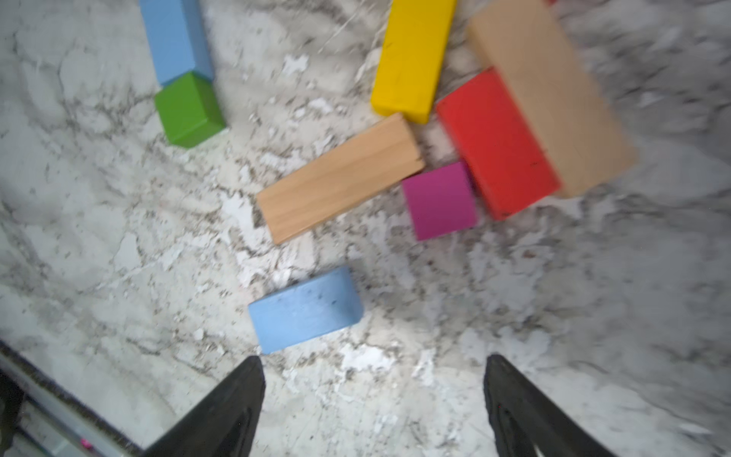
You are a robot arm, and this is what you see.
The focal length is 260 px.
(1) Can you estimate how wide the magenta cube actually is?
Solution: about 3.1 cm
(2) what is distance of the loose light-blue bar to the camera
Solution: about 14.0 cm
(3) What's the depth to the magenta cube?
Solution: about 12.4 cm
